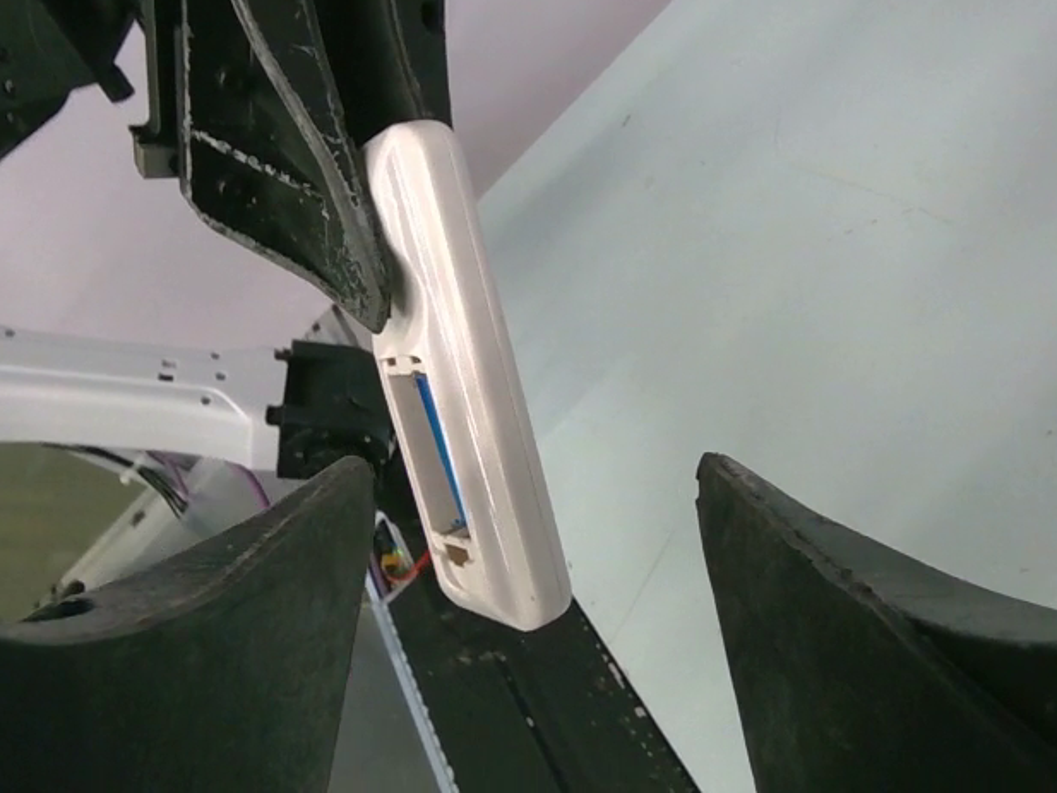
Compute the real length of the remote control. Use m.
0.124 m
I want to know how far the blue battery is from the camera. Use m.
0.186 m
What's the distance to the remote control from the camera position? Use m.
0.174 m
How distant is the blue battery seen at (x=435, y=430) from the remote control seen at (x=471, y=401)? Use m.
0.017 m
